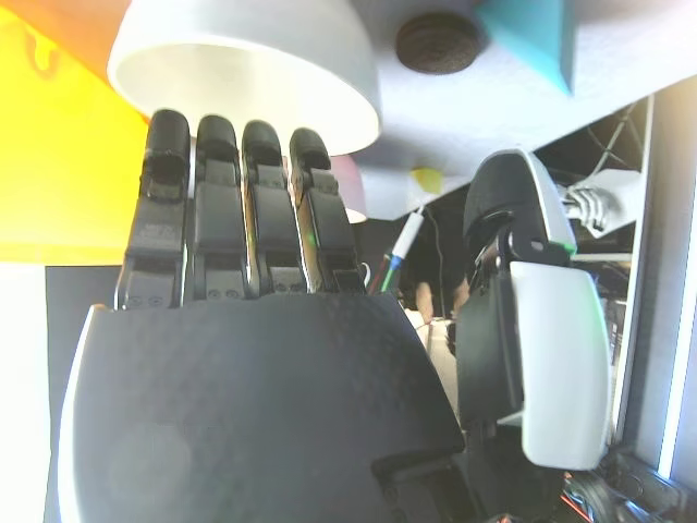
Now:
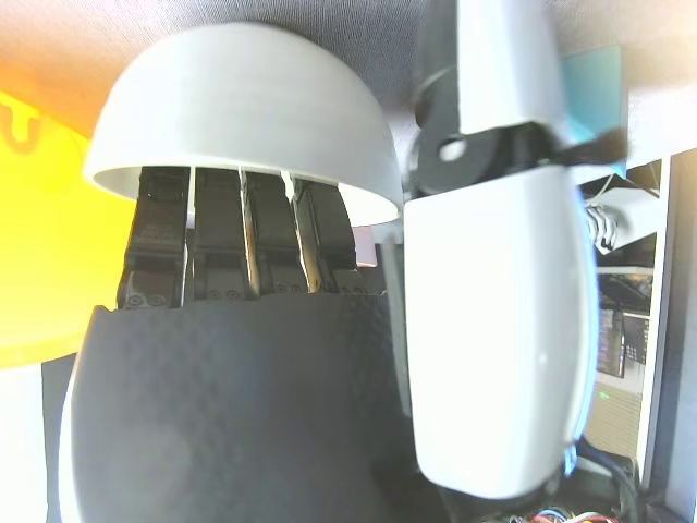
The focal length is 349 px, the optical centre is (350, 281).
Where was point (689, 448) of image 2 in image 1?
[658, 399]
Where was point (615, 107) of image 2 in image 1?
[560, 27]
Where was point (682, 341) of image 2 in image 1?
[655, 300]
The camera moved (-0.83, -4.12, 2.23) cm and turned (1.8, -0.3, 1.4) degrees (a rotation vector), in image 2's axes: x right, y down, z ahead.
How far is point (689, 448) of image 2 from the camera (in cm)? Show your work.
Match in image 1: (658, 399)
Lens distortion: too large to triangulate
Depth ≈ 34.7 cm
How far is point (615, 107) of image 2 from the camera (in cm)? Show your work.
Match in image 1: (560, 27)
Lens distortion: too large to triangulate
Depth ≈ 11.6 cm
